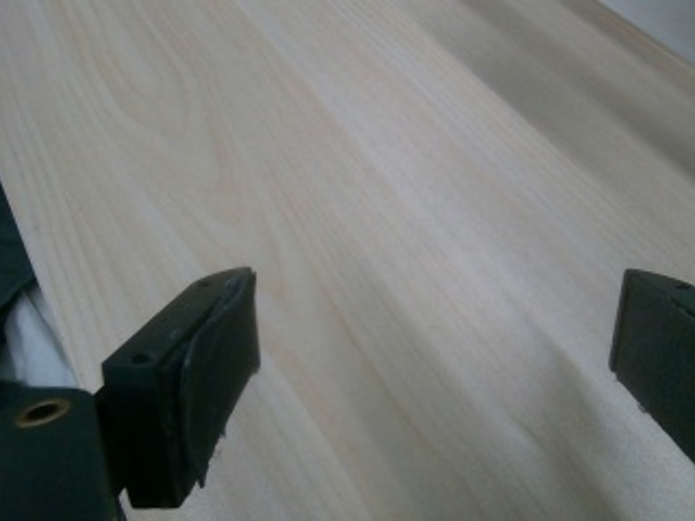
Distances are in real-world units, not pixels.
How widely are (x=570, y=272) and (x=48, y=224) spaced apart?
0.175 meters

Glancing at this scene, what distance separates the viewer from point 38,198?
0.181 metres

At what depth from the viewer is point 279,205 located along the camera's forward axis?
0.160 metres

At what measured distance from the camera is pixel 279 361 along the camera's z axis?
5.45 inches

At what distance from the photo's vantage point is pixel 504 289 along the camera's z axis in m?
0.133

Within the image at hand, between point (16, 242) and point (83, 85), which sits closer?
point (83, 85)

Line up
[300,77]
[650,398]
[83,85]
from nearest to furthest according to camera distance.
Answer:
1. [650,398]
2. [300,77]
3. [83,85]

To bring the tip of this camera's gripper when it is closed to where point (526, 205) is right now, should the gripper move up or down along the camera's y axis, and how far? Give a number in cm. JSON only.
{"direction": "up", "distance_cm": 2.4}

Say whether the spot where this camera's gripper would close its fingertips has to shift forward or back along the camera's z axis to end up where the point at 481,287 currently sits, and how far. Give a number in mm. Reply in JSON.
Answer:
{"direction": "forward", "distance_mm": 24}

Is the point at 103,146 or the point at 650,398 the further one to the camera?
the point at 103,146

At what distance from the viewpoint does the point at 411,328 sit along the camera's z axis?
0.135 m

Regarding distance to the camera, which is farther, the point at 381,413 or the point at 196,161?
the point at 196,161

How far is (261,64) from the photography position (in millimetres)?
189

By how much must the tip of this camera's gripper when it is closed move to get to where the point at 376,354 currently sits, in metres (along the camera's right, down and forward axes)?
(-0.011, 0.020, 0.022)

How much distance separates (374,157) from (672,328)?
0.108 meters

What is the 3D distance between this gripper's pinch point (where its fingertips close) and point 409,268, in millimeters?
31

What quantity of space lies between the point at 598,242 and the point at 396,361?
6.9 centimetres

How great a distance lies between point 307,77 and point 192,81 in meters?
0.047

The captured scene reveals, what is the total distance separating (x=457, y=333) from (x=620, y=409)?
1.80 inches

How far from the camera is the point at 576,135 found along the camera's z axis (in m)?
0.149

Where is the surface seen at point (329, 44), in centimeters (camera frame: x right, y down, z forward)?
(-0.7, -8.5, 18.6)

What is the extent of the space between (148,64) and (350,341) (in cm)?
14.8

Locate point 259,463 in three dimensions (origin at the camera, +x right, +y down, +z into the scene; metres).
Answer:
(-0.023, 0.054, 0.128)

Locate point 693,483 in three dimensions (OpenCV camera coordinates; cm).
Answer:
(8.3, 5.4, 10.6)

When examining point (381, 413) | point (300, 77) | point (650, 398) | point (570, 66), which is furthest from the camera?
point (300, 77)

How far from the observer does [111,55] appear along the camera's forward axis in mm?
207

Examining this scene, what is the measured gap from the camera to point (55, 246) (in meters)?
0.171
